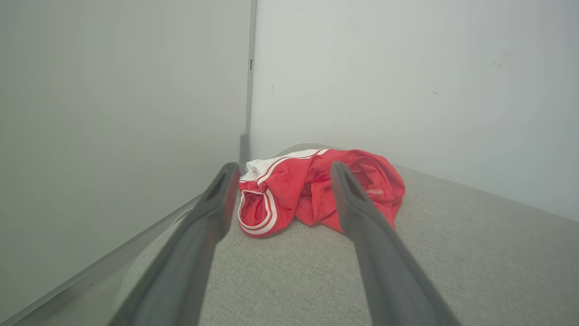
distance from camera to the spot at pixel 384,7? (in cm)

58.3

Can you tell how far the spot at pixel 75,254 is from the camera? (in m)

0.511

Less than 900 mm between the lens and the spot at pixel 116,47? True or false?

true

